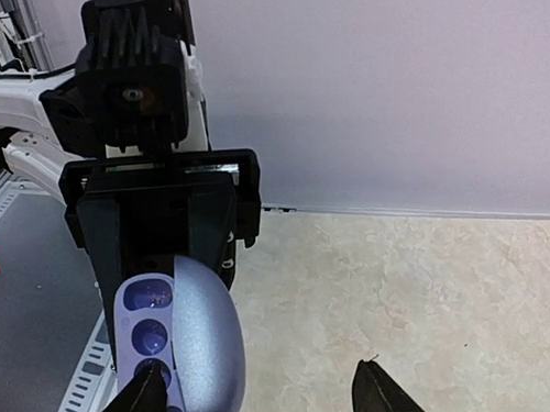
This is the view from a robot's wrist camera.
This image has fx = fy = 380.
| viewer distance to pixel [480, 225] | 504mm. |
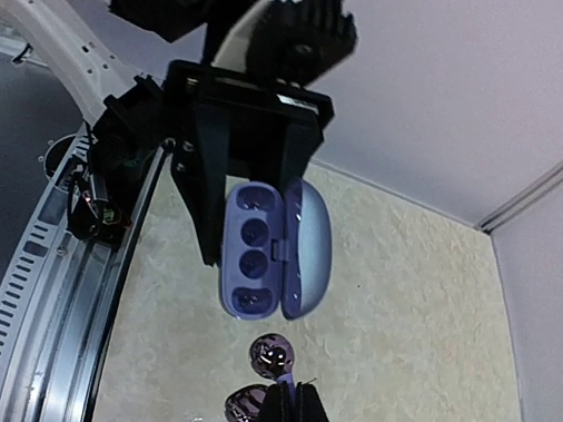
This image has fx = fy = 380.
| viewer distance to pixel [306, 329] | 476mm. |
